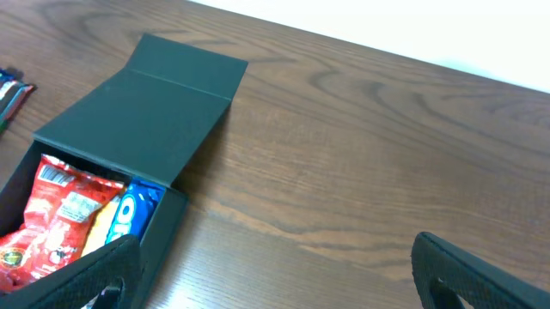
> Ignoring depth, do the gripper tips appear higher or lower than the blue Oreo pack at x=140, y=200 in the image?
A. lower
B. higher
A
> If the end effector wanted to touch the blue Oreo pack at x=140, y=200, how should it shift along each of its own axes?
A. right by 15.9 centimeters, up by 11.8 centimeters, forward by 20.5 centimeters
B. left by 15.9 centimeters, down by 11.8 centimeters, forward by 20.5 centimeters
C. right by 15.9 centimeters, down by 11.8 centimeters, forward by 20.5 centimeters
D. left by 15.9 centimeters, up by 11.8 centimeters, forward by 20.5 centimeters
B
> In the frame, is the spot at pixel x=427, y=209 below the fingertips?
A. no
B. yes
A
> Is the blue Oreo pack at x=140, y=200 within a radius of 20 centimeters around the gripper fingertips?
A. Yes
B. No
B
